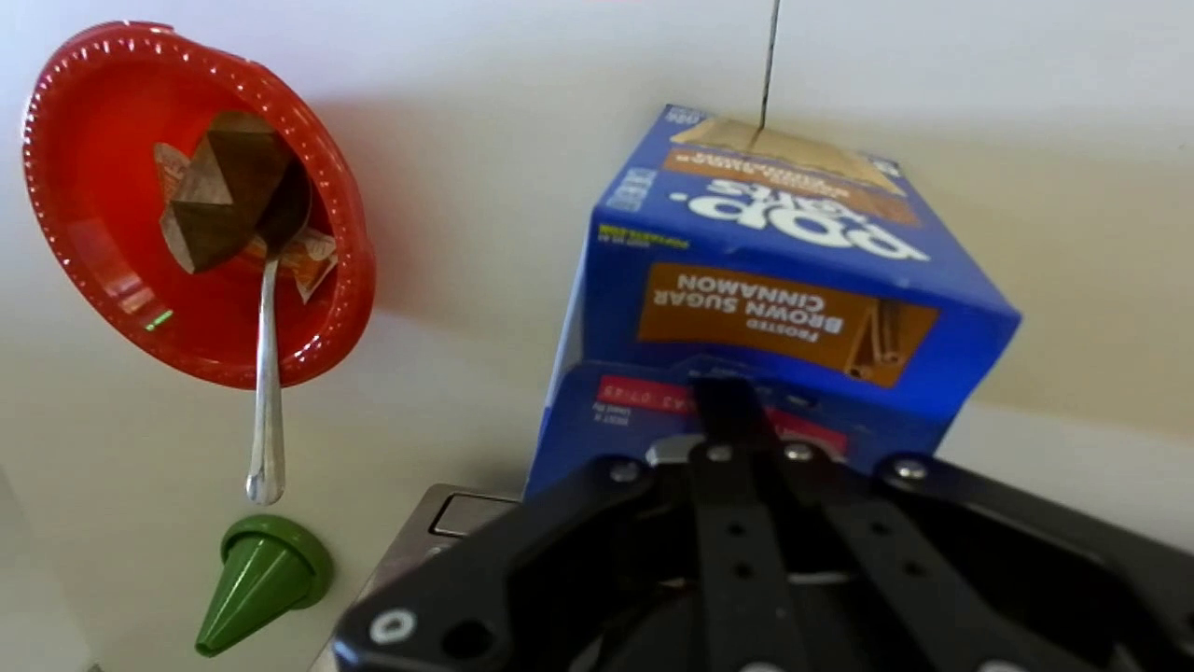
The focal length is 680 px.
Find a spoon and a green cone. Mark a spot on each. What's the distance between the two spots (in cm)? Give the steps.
Spoon: at (284, 220), depth ≈ 30.6 cm
Green cone: at (275, 577), depth ≈ 40.4 cm
Gap in the image plane ≈ 20.0 cm
Depth gap = 40.4 - 30.6 = 9.8 cm
Distance = sqrt(gap in the image plane^2 + depth gap^2) = sqrt(20.0^2 + 9.8^2) = 22.3 cm
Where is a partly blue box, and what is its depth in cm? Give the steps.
Position in the image: (777, 267)
Edges: (573, 291), (971, 390)
Span in pixels = sqrt((971 - 573)^2 + (390 - 291)^2) = 410 px
Actual span ≈ 8.9 cm
Depth = focal length * actual span / span in pixels = 680 * 8.9 / 410 = 14.8 cm
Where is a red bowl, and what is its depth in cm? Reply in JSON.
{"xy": [134, 90], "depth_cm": 27.4}
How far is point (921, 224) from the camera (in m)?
0.184
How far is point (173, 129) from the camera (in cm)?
29.8
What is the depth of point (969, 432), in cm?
29.8
